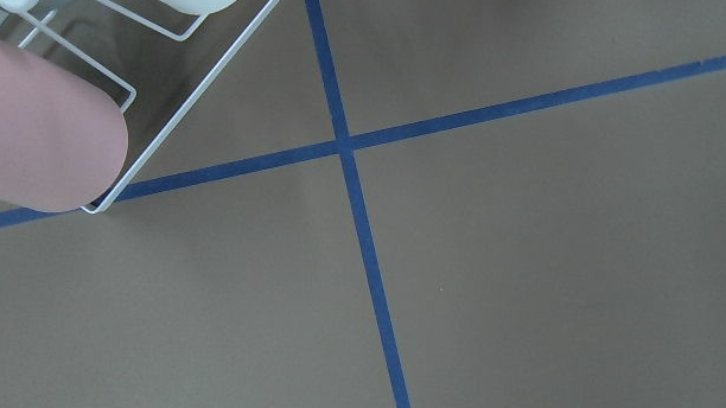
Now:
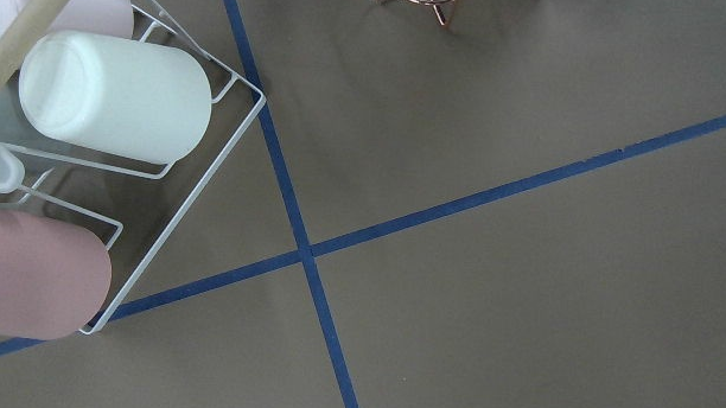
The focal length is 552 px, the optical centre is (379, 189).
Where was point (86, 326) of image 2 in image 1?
[89, 205]
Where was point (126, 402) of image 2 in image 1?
[132, 292]
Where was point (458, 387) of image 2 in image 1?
[497, 302]
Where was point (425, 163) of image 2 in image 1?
[486, 55]
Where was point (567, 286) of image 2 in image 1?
[624, 205]
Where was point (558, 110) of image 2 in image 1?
[639, 10]
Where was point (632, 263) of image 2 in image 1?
[694, 187]
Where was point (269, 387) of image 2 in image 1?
[294, 287]
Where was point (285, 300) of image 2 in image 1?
[317, 195]
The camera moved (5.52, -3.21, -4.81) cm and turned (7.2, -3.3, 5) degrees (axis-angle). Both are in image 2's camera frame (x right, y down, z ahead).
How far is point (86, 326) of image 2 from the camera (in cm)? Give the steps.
Match in image 1: (89, 205)
Lens distortion: small
With the camera's turn undone = (89, 205) rotated by (-7.2, 3.3, -5) degrees = (130, 297)
Shift in x = 130 - 86 = 44 px
Pixels from centre = 130 - 379 = -249 px
Depth = (focal length × move right - pixels from centre × move ahead) / shift = (552 × 5.52 - (-249) × (-4.81)) / 44 = (3047.04 - 1197.69) / 44 = 1849.35 / 44 = 42.0 cm
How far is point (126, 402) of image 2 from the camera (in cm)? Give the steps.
Match in image 1: (132, 292)
Lens distortion: small
With the camera's turn undone = (132, 292) rotated by (-7.2, 3.3, -5) degrees = (175, 383)
Shift in x = 175 - 126 = 49 px
Pixels from centre = 175 - 379 = -204 px
Depth = (focal length × move right - pixels from centre × move ahead) / shift = (552 × 5.52 - (-204) × (-4.81)) / 49 = (3047.04 - 981.24) / 49 = 2065.8 / 49 = 42.2 cm
